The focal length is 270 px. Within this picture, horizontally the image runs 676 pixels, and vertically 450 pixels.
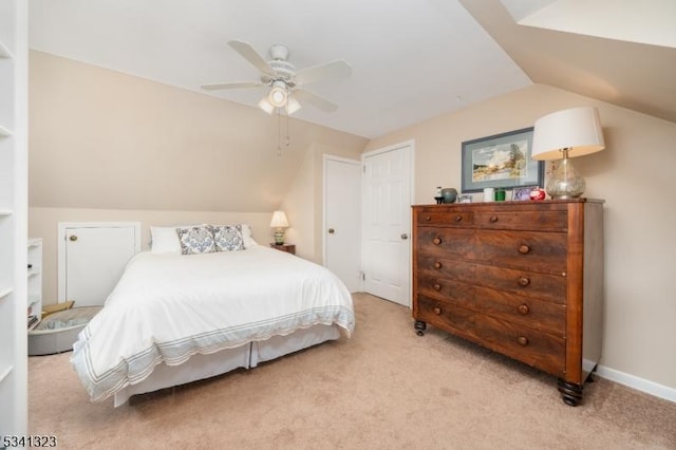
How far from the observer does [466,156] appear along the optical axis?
2.72 metres

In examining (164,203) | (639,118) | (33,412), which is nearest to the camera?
(33,412)

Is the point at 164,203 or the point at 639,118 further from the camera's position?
the point at 164,203

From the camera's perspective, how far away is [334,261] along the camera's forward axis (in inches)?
148

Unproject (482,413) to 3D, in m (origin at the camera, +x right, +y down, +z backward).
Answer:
(0.84, 1.09, -1.54)

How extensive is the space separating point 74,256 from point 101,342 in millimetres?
2304

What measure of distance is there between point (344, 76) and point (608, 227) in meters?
2.14

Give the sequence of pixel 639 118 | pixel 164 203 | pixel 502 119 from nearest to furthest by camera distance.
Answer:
1. pixel 639 118
2. pixel 502 119
3. pixel 164 203

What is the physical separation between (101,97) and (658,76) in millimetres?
3710

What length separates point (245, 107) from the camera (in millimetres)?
2834

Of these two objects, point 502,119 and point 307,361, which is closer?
point 307,361

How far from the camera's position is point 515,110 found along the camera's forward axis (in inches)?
92.7

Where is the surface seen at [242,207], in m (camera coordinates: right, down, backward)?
(-1.43, -0.26, -3.97)

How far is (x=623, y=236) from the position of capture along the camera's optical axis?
6.09 feet

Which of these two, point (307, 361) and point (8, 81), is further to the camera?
point (307, 361)

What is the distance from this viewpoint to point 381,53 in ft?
6.12

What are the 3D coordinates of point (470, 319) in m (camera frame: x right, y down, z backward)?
(1.05, 0.75, -2.11)

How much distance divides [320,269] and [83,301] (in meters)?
2.82

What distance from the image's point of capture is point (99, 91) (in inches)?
88.5

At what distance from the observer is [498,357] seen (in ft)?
7.02

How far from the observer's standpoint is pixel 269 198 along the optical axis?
13.4ft

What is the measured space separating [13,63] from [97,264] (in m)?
2.60

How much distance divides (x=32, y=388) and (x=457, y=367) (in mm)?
2878
